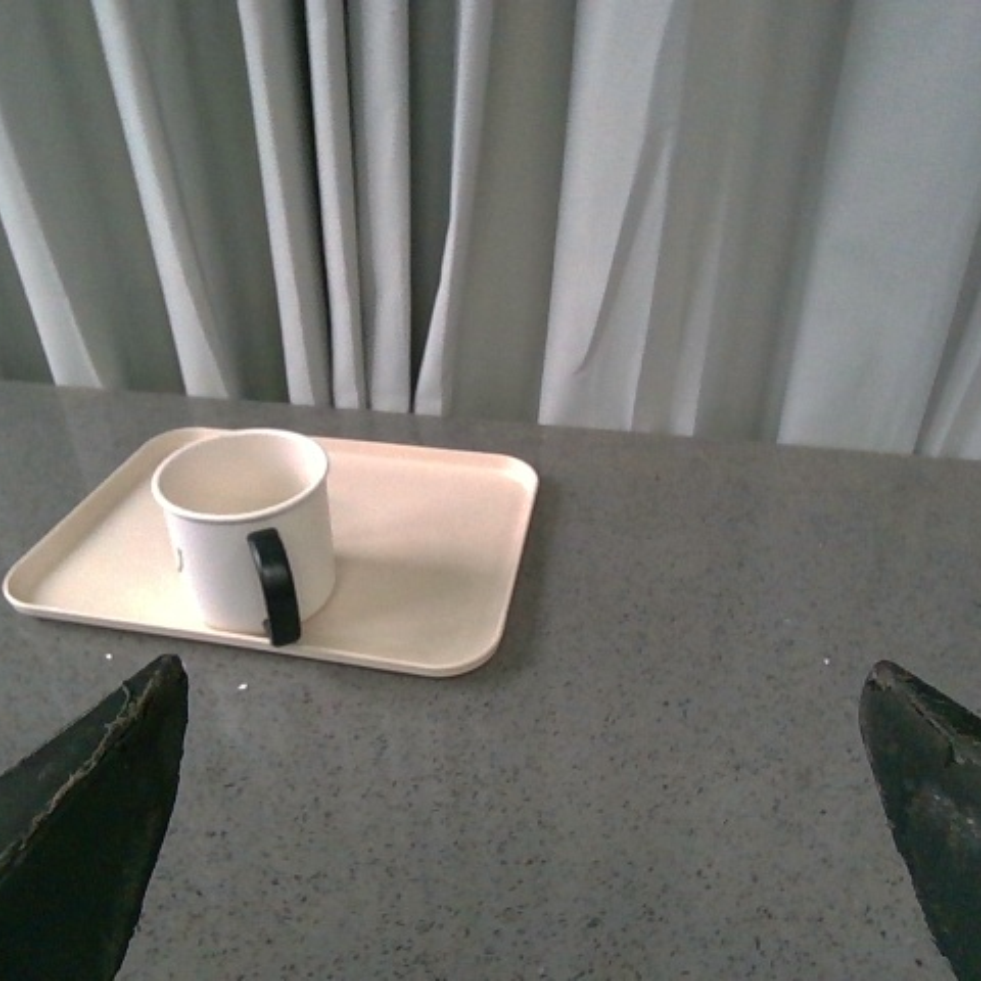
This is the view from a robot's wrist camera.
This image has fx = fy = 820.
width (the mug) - 0.084 m
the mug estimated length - 0.118 m
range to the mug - 0.494 m
